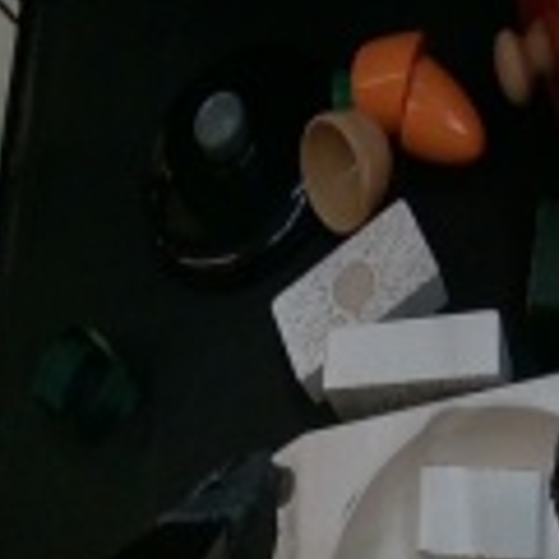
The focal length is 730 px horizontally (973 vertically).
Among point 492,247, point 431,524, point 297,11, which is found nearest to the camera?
point 431,524

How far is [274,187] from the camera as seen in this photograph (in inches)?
16.91

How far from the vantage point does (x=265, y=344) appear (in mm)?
409

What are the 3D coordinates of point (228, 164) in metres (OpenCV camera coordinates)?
(-0.028, -0.049, 0.438)

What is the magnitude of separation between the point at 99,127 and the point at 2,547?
23.4 centimetres

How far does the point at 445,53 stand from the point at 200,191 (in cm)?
15.9

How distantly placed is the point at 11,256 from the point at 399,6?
0.29 m

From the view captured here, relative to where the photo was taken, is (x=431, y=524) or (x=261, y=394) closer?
(x=431, y=524)

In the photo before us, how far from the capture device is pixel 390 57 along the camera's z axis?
0.40 m

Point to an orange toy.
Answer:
[413,94]

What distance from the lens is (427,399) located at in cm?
32.9

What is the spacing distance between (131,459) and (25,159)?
234mm

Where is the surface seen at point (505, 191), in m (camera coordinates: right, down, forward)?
(0.122, -0.036, 0.384)

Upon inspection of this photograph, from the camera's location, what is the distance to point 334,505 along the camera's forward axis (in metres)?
0.33

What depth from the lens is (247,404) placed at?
398 millimetres

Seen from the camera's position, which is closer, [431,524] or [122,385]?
[431,524]

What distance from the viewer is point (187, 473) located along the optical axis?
39.6cm

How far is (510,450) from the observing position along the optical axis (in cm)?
27.8
